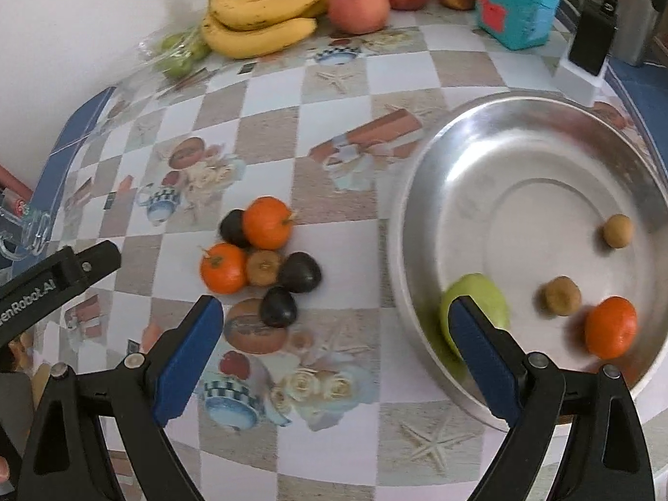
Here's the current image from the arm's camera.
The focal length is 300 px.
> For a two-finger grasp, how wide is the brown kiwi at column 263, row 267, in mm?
22mm.
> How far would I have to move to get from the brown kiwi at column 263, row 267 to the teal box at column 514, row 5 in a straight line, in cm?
33cm.
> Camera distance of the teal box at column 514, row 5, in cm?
19cm.
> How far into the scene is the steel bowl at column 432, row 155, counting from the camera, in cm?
18cm.
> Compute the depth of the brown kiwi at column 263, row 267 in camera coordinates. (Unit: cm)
19cm.
